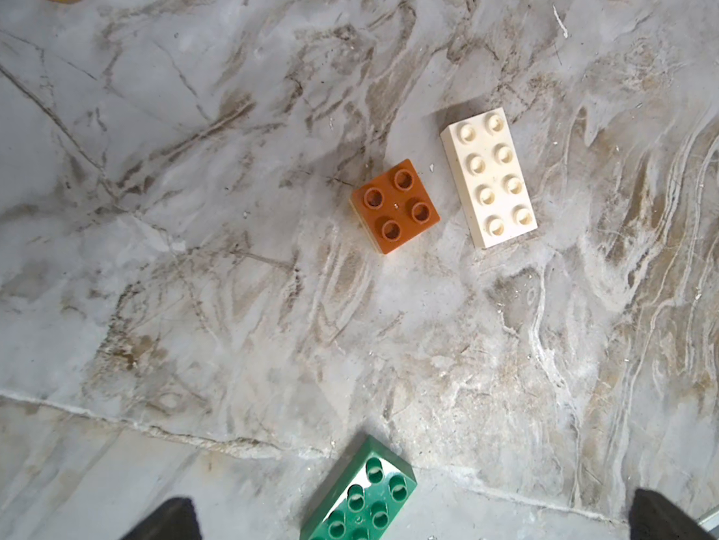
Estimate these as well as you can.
Operator: Shift needed to aim at the green brick at column 349, row 522, excluding any forward motion (cm)? Answer in JSON. Use signs: + is left and up.
Robot: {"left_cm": 3.4, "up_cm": -12.8}
